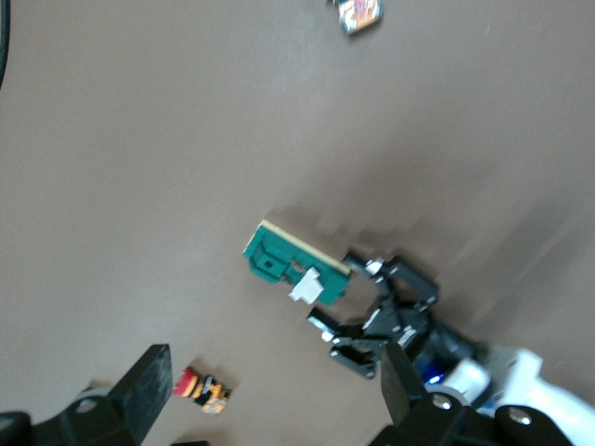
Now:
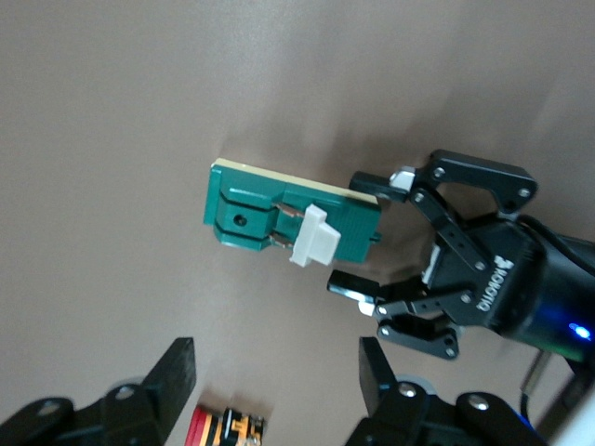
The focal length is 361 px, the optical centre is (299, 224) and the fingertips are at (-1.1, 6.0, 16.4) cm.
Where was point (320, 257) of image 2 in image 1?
[308, 298]
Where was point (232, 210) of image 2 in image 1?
[266, 257]
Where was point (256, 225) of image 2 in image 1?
[276, 269]
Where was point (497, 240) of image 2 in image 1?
[410, 318]
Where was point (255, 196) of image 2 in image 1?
[281, 254]
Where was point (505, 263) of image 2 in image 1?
[410, 331]
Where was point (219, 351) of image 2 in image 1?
[216, 335]
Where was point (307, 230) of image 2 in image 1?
[305, 281]
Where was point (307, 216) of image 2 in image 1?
[308, 273]
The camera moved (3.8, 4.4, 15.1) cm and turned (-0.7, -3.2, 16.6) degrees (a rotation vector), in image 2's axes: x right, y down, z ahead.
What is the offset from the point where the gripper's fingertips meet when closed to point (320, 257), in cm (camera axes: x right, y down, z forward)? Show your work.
In image 1: (308, 298)
Lens distortion: small
Corrected for the turn = (308, 298) rotated by (0.7, 3.2, -16.6) degrees = (348, 285)
Parallax in x = 348 - 320 = 28 px
Pixels from centre = 348 - 299 = 49 px
Depth = (focal length * move right - pixels from centre * move ahead) / parallax = (361 * 3.8 - 49 * 15.1) / 28 = (1371.8 - 739.9) / 28 = 631.9 / 28 = 22.6 cm
Right of the camera = (x - centre x) * depth / focal length = (320 - 299) * 22.6 / 361 = 1.3 cm
Down from the camera = (y - centre y) * depth / focal length = (257 - 224) * 22.6 / 361 = 2.1 cm
Offset = (right, down, depth) - fingertips = (1.3, 2.1, 22.6) - (-1.1, 6.0, 16.4) = (2.4, -3.9, 6.2) cm
Between the fingers? no
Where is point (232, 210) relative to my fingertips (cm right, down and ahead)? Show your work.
In image 1: (266, 257)
Lens distortion: small
Corrected for the turn = (266, 257) rotated by (0.7, 3.2, -16.6) degrees = (296, 258)
Parallax in x = 296 - 232 = 64 px
Pixels from centre = 296 - 299 = -3 px
Depth = (focal length * move right - pixels from centre * move ahead) / parallax = (361 * 3.8 - (-3) * 15.1) / 64 = (1371.8 - (-45.3)) / 64 = 1417.1 / 64 = 22.1 cm
Right of the camera = (x - centre x) * depth / focal length = (232 - 299) * 22.1 / 361 = -4.1 cm
Down from the camera = (y - centre y) * depth / focal length = (210 - 224) * 22.1 / 361 = -0.9 cm
Offset = (right, down, depth) - fingertips = (-4.1, -0.9, 22.1) - (-1.1, 6.0, 16.4) = (-3.0, -6.9, 5.7) cm
Between the fingers? no
